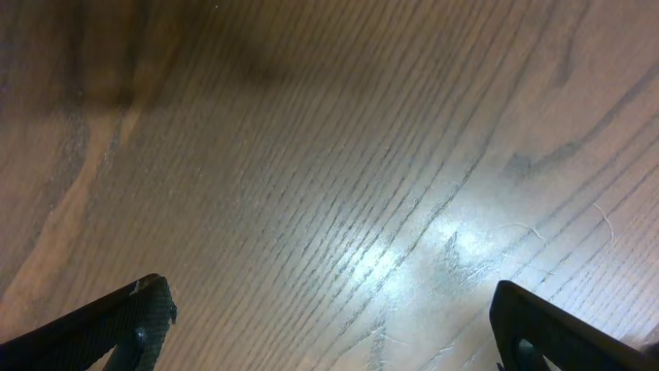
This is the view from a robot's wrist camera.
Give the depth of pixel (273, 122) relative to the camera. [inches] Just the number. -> 6.7
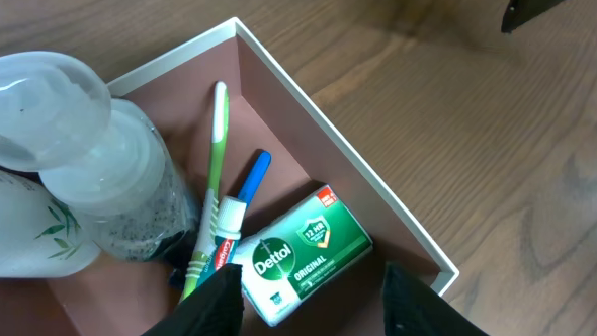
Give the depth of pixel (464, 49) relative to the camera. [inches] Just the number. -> 12.6
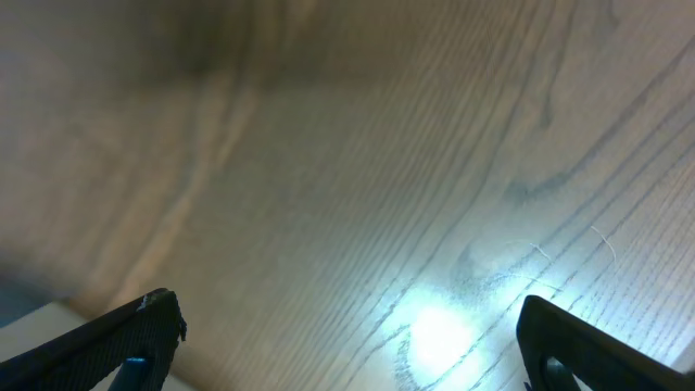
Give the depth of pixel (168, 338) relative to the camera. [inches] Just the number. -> 3.6
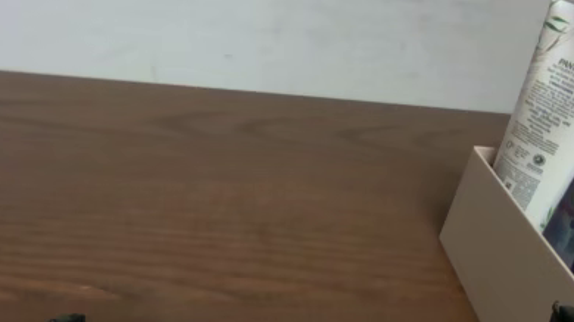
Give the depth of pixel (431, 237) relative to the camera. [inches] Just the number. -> 15.8
